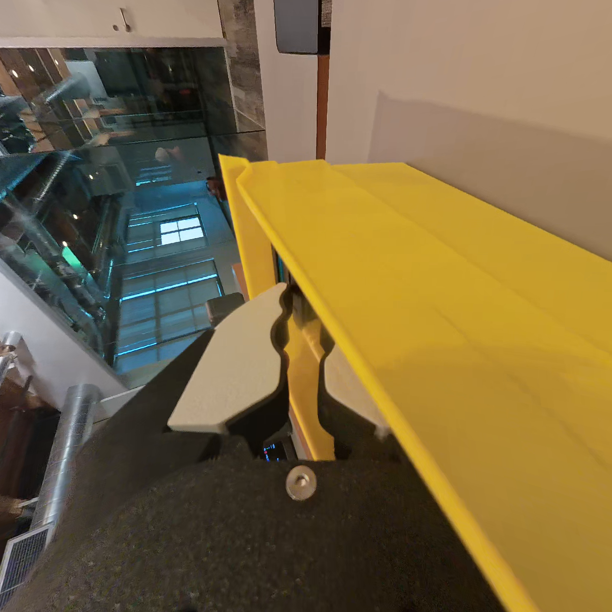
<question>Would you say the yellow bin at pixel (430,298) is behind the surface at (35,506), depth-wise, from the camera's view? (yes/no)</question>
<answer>no</answer>
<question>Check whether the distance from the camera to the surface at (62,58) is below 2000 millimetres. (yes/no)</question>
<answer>no</answer>
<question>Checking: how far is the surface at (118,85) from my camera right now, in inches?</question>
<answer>137.3</answer>
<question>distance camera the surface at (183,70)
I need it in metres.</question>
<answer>3.579</answer>
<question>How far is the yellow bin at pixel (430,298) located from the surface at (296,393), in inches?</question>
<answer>4.1</answer>
